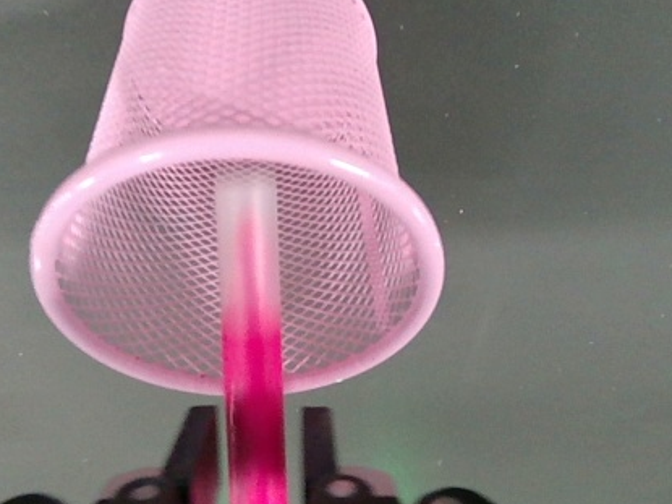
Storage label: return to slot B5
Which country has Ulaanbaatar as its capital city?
Mongolia
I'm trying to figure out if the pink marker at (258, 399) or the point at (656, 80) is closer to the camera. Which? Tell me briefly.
The pink marker at (258, 399) is nearer.
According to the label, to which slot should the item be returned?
The item should be returned to slot B5.
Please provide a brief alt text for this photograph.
A robot gripper lines up a bright stick-like item with a pink mesh container.
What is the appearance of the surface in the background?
A plain, dark grey surface
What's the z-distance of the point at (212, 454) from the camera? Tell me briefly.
152 millimeters or so.
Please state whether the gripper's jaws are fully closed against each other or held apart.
Held apart, partly open
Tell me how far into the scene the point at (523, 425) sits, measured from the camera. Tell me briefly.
It's roughly 417 millimeters from the lens.
